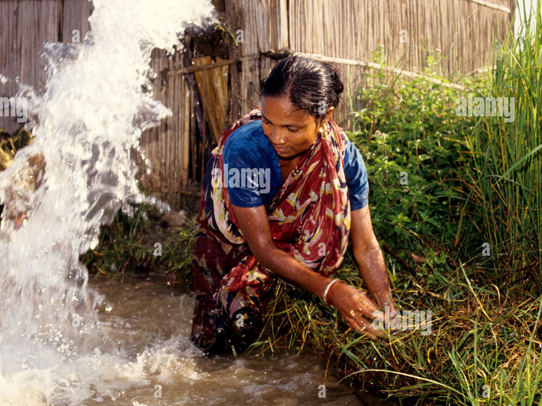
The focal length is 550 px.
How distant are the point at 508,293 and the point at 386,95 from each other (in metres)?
2.26

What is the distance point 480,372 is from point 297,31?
3035mm

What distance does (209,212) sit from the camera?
311 centimetres

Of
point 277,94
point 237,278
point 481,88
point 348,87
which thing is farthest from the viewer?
point 348,87

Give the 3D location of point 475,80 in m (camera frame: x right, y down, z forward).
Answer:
(1.75, -1.06, 4.86)

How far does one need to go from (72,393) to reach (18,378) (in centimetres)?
32

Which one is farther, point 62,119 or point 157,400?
point 62,119

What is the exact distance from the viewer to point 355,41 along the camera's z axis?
5029 mm

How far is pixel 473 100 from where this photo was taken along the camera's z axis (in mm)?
3595

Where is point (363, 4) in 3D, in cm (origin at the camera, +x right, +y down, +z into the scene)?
(84, -181, 511)

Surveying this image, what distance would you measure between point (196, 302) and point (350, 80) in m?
2.62

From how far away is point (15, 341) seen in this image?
3.15 meters

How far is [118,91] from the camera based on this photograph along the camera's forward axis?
15.0 ft

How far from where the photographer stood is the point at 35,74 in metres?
5.91

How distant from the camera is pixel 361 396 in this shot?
265 cm

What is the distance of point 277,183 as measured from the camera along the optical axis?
2.92 m

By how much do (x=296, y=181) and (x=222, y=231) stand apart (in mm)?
503

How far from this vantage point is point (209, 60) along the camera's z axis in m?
4.92

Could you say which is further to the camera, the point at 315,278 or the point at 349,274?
the point at 349,274

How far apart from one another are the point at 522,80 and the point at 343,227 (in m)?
1.31

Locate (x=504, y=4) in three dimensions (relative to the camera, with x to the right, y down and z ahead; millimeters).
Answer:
(3009, -2564, 7346)

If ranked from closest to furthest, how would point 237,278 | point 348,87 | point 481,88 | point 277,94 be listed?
1. point 277,94
2. point 237,278
3. point 481,88
4. point 348,87

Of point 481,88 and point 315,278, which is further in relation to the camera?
point 481,88
